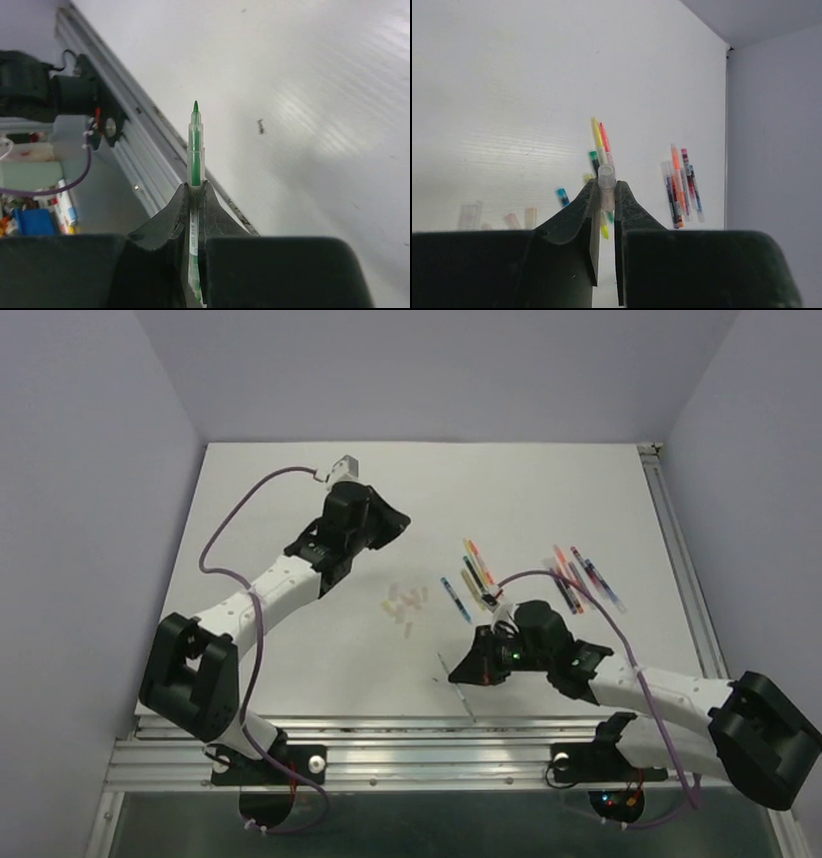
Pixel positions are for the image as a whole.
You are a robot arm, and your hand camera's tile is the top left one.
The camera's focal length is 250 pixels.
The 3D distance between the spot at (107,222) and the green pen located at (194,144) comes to 38.6 cm.
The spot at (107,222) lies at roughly 45.8 cm from the camera.
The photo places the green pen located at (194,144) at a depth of 13.8 cm.
